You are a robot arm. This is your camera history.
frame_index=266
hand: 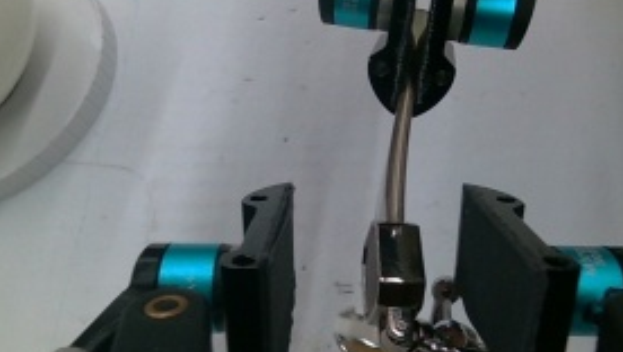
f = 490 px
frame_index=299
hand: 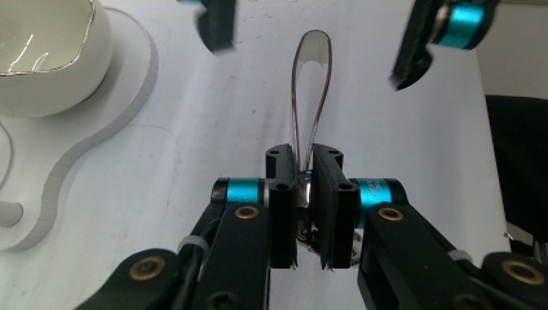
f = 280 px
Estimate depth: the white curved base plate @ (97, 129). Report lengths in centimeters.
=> 25.7 centimeters
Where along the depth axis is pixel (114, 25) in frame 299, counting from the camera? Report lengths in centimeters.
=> 29.8 centimeters
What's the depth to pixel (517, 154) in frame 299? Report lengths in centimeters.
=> 31.4 centimeters
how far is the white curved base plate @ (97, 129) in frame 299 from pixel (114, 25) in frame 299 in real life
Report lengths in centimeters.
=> 12.3 centimeters
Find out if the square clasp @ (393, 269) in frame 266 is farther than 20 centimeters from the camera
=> no
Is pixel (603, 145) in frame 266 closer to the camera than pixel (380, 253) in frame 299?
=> no
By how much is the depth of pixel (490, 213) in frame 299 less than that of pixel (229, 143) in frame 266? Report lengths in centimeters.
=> 5.5 centimeters
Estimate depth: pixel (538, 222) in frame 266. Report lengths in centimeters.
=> 22.9 centimeters
